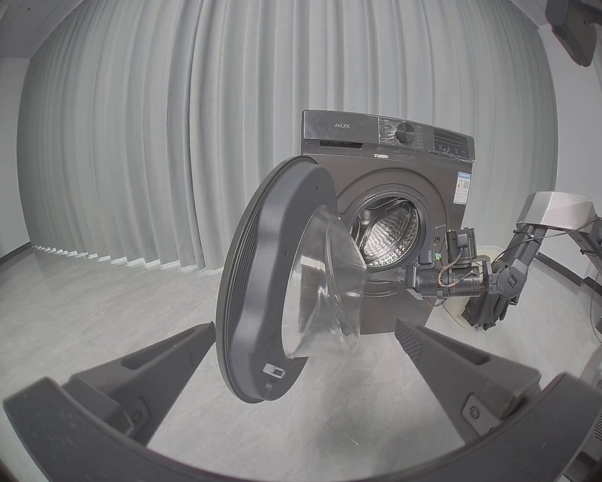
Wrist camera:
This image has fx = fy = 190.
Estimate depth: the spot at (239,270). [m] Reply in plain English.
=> Looking through the camera, the spot at (239,270) is about 0.174 m away.
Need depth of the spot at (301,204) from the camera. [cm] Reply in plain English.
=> From where the picture was taken, the spot at (301,204) is about 22.2 cm away.
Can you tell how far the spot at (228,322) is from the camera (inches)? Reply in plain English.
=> The range from the camera to the spot at (228,322) is 6.6 in.
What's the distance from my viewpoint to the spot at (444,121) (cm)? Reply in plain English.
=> From the lens, the spot at (444,121) is about 88.0 cm away.
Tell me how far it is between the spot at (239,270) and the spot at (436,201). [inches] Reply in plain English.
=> The straight-line distance between the spot at (239,270) and the spot at (436,201) is 24.9 in.
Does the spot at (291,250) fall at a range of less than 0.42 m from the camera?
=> yes
